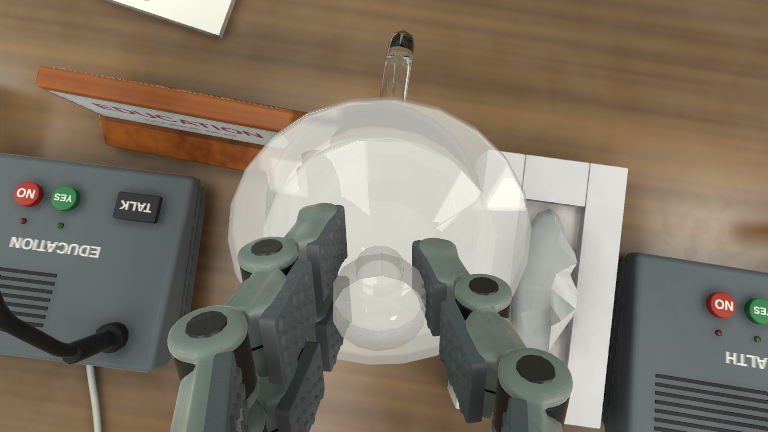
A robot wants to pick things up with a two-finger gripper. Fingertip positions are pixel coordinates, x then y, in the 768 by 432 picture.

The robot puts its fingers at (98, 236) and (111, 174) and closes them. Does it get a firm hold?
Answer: No

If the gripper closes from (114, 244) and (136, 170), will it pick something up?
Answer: Yes

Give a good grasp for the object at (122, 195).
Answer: [[132, 235], [146, 182]]

